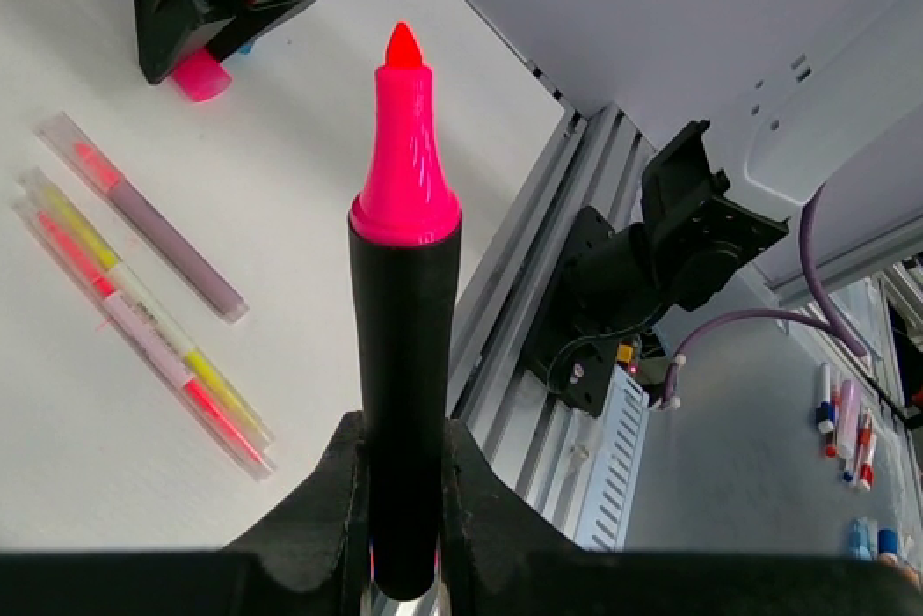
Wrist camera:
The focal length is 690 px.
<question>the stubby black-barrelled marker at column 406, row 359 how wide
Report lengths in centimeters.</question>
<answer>1.5 centimetres</answer>
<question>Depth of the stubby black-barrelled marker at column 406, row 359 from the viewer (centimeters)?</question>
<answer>10.4 centimetres</answer>
